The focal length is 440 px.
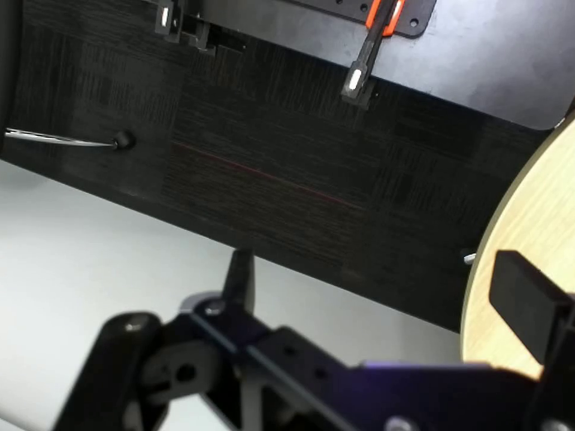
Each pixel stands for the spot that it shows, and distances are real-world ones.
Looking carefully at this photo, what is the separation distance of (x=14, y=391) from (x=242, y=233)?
0.69m

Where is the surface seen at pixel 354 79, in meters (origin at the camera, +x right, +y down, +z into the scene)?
(0.064, -0.130, 0.420)

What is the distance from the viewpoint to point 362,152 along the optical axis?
1118mm

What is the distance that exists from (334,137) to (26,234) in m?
0.78

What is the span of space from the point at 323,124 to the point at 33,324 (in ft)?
2.54

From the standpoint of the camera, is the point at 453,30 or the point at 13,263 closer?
the point at 453,30

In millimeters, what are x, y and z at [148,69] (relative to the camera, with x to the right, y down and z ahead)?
(-374, -395, 1187)

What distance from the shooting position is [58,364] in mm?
741

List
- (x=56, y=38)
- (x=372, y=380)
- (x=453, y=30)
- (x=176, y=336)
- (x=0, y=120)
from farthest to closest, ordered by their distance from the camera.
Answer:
(x=56, y=38) → (x=0, y=120) → (x=453, y=30) → (x=176, y=336) → (x=372, y=380)

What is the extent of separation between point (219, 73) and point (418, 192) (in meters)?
0.60

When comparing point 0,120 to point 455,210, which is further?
point 455,210

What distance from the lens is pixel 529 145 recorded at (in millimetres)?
1031

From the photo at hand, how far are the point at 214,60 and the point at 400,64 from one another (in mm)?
802

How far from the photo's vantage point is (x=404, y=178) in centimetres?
111.3

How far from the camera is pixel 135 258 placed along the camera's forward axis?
1.09m

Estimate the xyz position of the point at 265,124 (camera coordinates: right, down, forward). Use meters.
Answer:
(-0.057, -0.240, 1.155)

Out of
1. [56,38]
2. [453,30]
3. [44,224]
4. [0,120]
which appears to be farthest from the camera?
[56,38]

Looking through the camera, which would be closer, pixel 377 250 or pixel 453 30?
pixel 453 30

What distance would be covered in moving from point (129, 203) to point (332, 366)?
1.31 m

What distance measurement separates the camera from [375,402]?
7.5 cm

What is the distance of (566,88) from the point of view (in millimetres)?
410

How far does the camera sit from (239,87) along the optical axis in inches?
45.00

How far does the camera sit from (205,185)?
124.2cm
